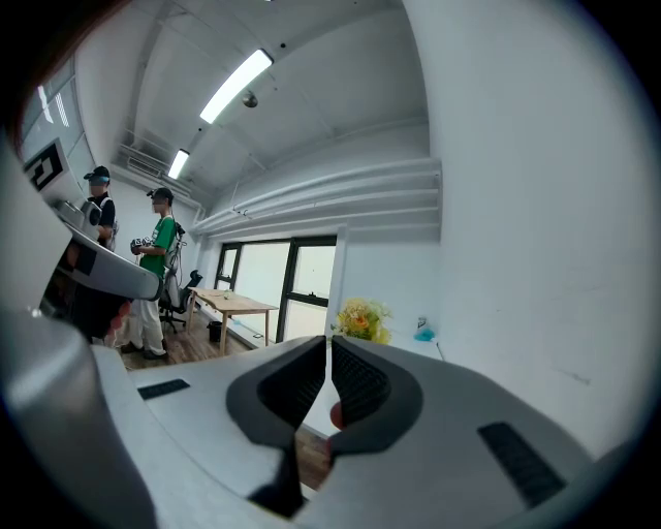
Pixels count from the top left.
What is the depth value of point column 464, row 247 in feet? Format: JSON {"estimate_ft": 1.8}
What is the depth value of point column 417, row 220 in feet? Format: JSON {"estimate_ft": 4.0}
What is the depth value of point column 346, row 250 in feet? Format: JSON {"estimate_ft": 4.9}
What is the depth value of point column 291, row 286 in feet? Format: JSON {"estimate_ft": 6.6}
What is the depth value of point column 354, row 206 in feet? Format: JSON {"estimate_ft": 5.0}
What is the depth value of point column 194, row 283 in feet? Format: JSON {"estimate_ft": 6.2}
